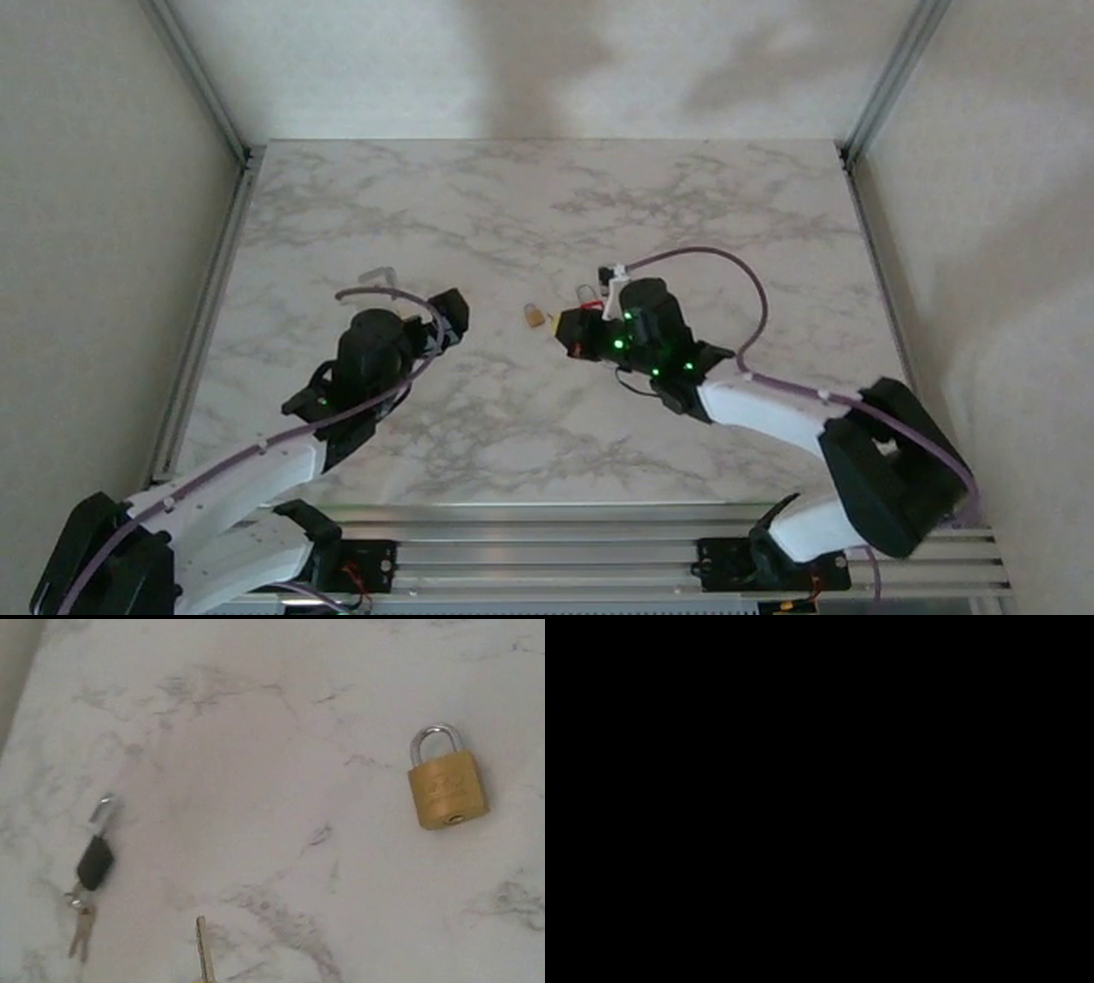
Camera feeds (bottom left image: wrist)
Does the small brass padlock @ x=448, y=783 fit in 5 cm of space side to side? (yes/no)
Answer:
yes
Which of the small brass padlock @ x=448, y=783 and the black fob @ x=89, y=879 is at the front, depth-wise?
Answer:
The nearer one is the small brass padlock.
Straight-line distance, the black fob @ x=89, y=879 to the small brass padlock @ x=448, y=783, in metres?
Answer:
Straight line: 0.244 m.
